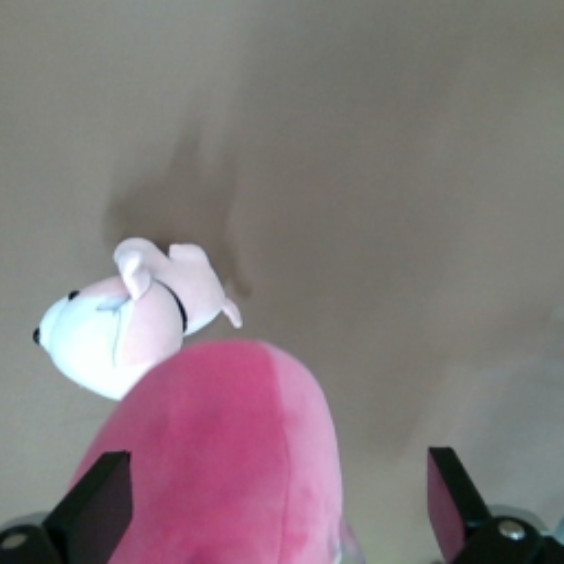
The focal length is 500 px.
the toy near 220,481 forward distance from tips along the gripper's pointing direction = 4 cm
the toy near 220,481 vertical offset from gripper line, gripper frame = down 3 cm
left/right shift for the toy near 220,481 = left 3 cm
